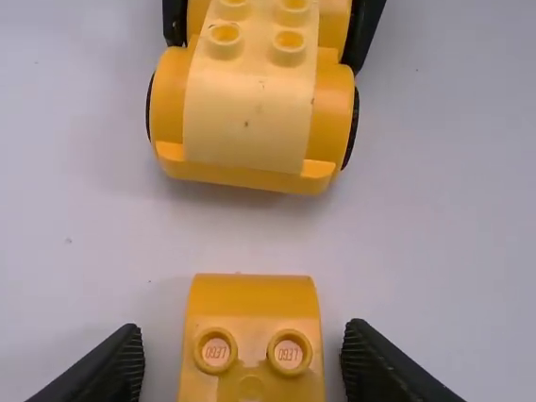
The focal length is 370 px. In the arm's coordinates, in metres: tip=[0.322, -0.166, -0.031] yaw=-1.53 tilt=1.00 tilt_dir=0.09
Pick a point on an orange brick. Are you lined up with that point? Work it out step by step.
Orange brick: pixel (253, 309)
Where the gripper would land if lowered straight down: (243, 342)
Gap right in the image ≈ 0.003 m
Gap up in the image ≈ 0.005 m
Image right, in the arm's axes = (cos(yaw), sin(yaw)) = (cos(-1.53), sin(-1.53)) = (0.041, -0.999)
Image up, in the arm's axes = (-sin(yaw), cos(yaw)) = (0.999, 0.041)
Move = gap right × image right + gap up × image up = 0.003 × (0.041, -0.999) + 0.005 × (0.999, 0.041) = (0.005, -0.003) m
Target = tip + move = (0.322, -0.166) + (0.005, -0.003) = (0.327, -0.169) m
Distance to move = √(0.005² + (-0.003)²) = 0.006 m
Lined up (within 0.02 m)? 0.006 < 0.02, so yes
